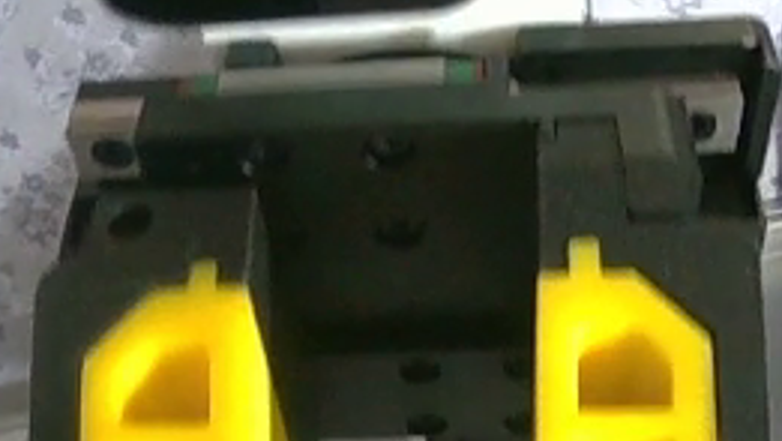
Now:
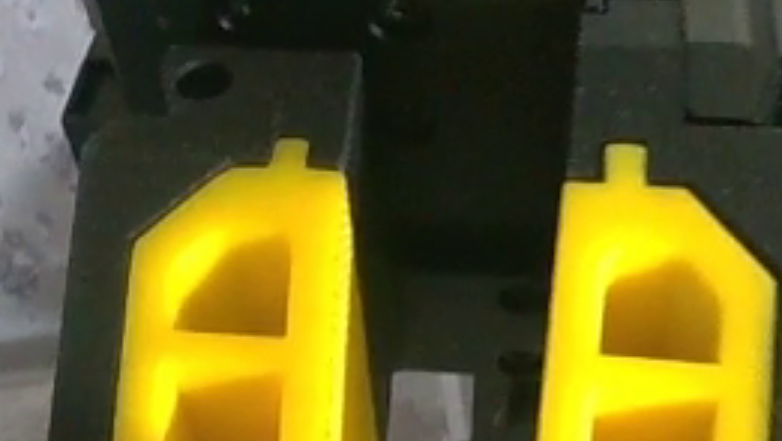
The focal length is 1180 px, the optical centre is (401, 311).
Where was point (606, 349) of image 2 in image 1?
moved
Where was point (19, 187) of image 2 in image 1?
out of view
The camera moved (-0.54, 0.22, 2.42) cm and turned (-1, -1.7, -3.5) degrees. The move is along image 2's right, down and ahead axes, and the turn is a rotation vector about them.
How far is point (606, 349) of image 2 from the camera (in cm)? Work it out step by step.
In image 1: it moved, so can't triangulate
Estimated depth ≈ 11.5 cm
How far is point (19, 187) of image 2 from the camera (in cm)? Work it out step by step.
In image 1: out of view, so can't triangulate
Estimated depth ≈ 69.5 cm
